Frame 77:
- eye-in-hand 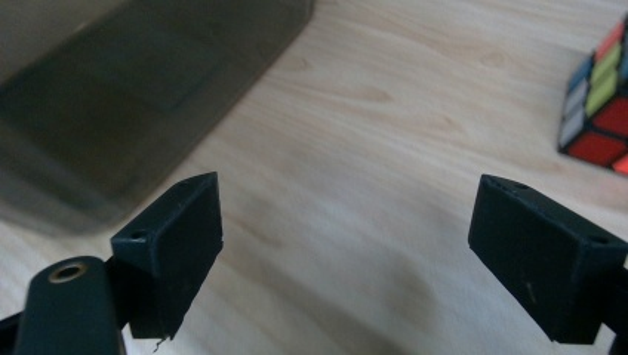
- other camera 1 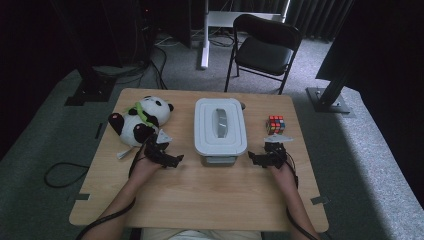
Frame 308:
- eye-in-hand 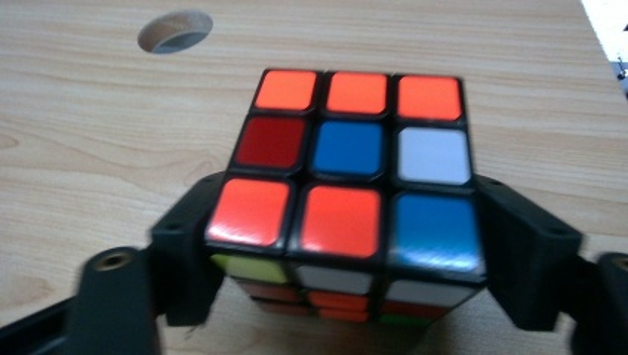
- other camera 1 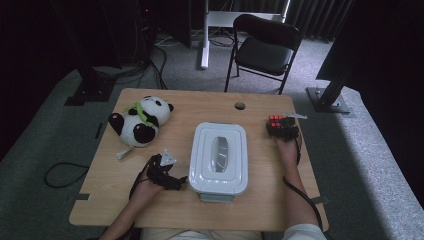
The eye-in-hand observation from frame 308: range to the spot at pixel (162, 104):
17.3cm.
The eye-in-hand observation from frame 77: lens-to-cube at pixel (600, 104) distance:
12.6cm.
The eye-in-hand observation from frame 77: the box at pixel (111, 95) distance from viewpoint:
17.3cm.
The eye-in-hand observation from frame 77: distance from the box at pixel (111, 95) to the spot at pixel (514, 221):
19.2cm.
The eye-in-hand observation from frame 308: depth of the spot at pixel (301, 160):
6.8cm.
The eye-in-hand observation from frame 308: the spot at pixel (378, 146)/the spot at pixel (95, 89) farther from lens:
The spot at pixel (95, 89).
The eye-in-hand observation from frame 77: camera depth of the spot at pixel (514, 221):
7.8cm.
